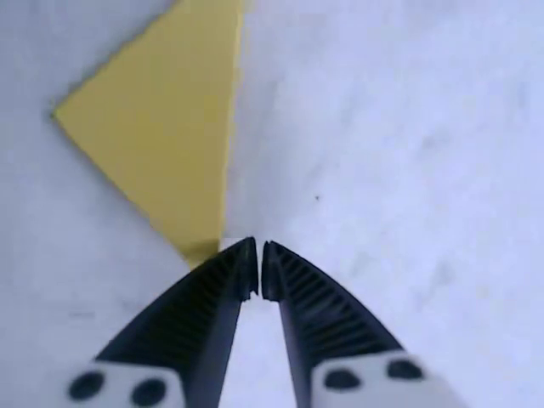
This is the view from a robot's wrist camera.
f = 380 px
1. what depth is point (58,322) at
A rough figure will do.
13 cm, roughly.
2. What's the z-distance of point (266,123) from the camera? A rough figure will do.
About 12 cm.
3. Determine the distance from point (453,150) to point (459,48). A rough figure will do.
I'd say 3 cm.
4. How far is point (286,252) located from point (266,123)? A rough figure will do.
Estimated: 4 cm.
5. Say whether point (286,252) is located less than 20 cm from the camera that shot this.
yep
